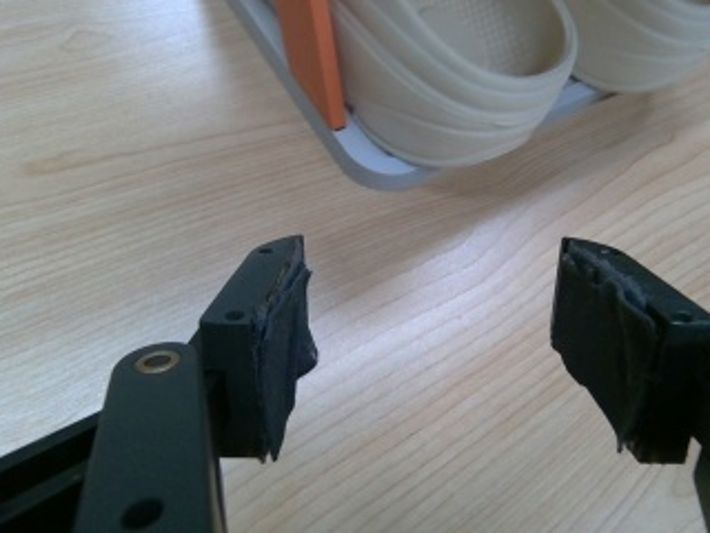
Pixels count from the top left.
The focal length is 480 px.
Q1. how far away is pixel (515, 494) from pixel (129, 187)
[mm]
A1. 181

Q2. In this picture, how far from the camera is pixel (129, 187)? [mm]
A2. 188

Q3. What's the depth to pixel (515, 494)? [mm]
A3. 166

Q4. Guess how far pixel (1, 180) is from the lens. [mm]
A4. 180

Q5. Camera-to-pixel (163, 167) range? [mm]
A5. 194

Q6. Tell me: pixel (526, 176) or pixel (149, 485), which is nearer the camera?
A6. pixel (149, 485)

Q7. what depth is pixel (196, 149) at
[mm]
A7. 201

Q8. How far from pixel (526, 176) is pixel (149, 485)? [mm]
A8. 218

